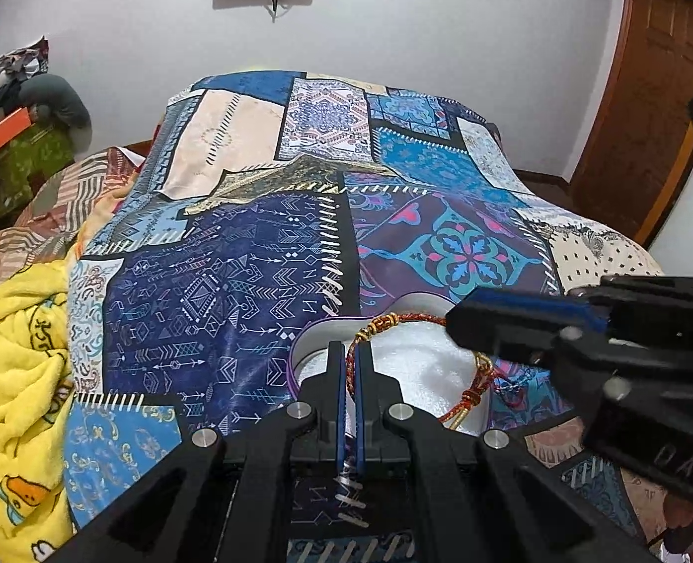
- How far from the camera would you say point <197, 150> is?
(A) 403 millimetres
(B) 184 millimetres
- A
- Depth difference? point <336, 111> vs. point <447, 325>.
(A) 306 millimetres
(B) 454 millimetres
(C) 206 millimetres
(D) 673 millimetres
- B
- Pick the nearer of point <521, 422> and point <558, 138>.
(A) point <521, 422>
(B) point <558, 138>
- A
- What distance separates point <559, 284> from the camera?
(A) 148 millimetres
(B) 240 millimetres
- B
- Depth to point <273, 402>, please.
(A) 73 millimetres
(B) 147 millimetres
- B
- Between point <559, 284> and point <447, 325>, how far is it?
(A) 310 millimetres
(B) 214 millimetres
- B
